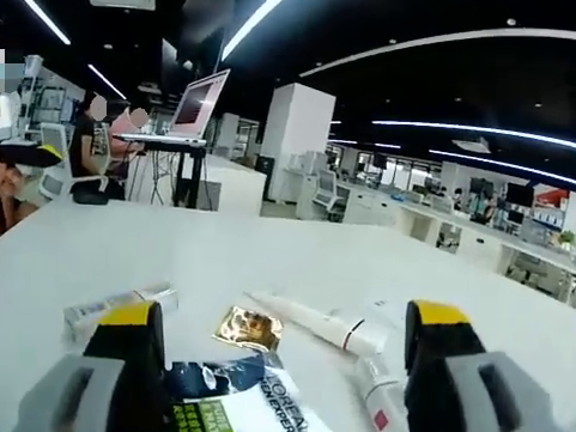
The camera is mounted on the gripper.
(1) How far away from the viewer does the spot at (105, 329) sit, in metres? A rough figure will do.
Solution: 0.07 metres
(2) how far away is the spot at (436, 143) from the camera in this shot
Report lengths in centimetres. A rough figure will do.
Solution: 471 centimetres
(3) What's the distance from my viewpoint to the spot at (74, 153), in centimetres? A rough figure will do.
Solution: 124 centimetres
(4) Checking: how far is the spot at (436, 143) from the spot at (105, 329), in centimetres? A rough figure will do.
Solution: 595 centimetres
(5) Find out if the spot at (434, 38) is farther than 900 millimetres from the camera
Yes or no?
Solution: yes
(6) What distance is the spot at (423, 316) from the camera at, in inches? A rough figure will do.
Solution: 3 inches
